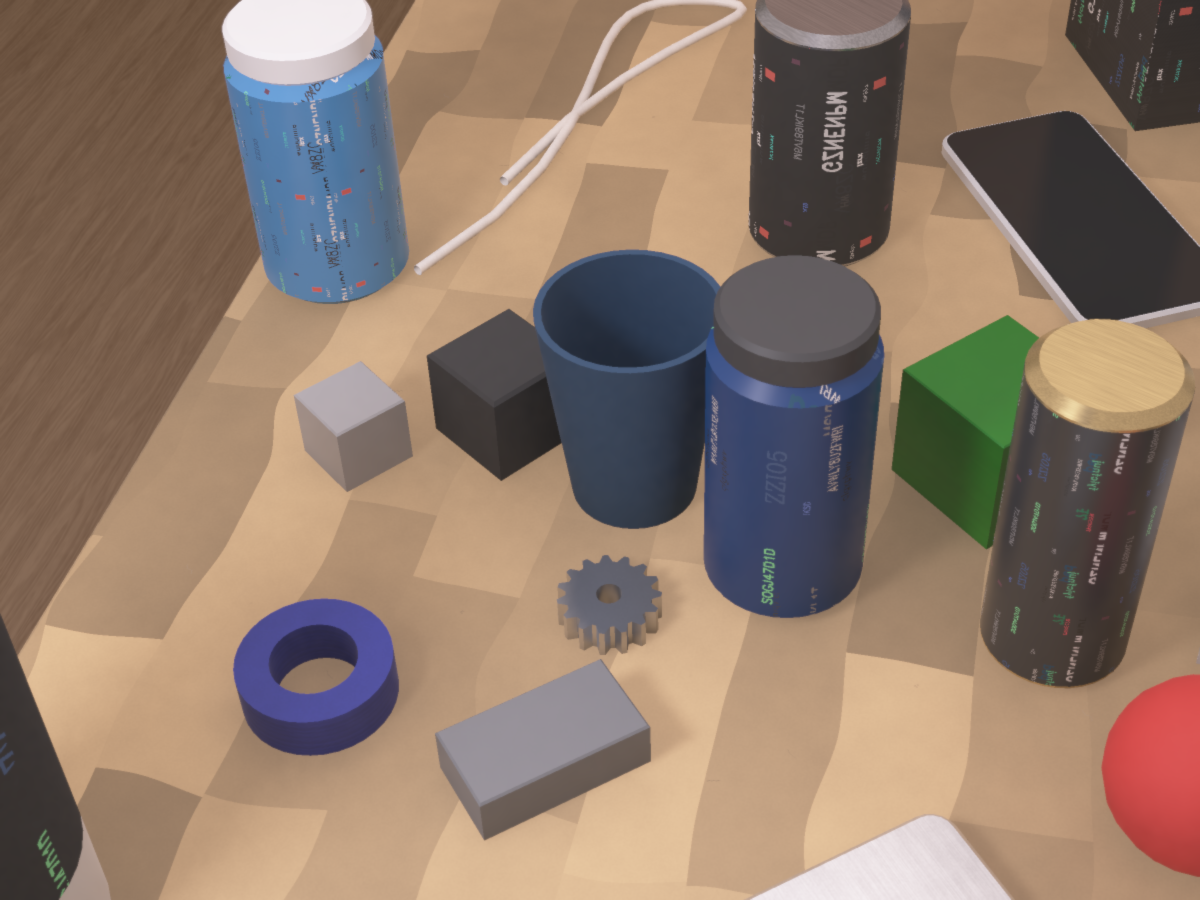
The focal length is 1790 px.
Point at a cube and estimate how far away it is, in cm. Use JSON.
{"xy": [354, 425], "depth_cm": 70.9}
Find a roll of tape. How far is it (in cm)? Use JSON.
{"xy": [330, 708], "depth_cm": 62.3}
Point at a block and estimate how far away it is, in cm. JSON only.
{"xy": [543, 748], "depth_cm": 60.5}
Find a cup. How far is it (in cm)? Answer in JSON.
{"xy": [621, 410], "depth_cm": 65.3}
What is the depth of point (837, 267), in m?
0.61
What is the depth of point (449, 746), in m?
0.61
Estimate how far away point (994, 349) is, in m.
0.69
